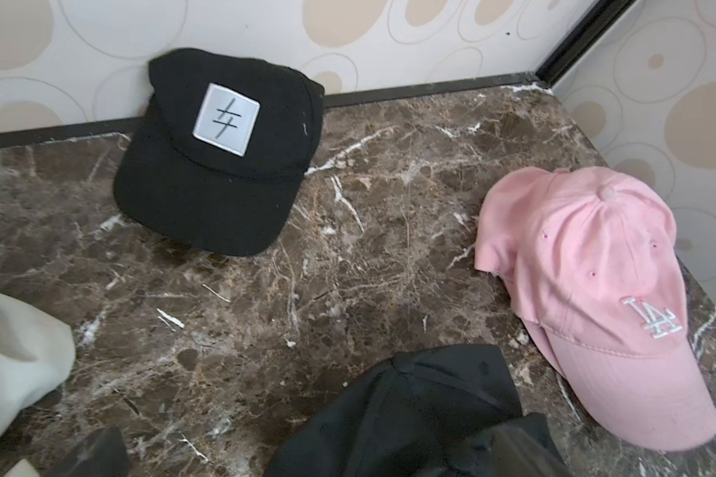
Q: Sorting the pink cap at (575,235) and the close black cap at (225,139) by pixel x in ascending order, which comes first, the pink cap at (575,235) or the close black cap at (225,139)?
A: the close black cap
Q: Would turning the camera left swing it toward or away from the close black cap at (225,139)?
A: toward
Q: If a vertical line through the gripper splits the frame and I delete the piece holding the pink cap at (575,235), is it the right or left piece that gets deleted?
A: right
